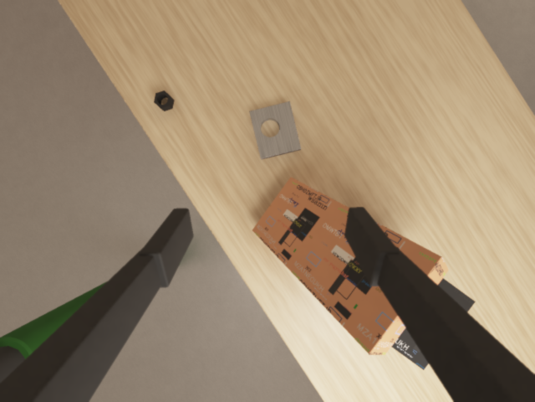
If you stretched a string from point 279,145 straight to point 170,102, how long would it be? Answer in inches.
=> 7.5
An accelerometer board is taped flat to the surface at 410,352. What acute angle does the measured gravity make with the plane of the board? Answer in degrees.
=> 90
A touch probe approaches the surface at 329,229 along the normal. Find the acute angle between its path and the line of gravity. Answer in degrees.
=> 50
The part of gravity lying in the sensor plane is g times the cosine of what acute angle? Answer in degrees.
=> 89
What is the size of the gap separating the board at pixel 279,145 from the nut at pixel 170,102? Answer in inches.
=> 5.0
